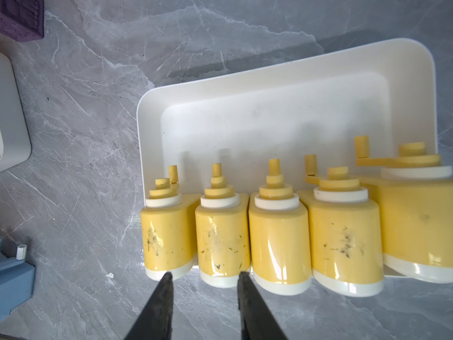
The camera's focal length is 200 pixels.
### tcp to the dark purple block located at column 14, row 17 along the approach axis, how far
27.1 cm

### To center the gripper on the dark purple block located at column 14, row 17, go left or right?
left

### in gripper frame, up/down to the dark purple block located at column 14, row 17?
14.5 cm up

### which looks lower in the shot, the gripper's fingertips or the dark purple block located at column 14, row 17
the gripper's fingertips

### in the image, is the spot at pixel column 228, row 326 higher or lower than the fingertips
lower

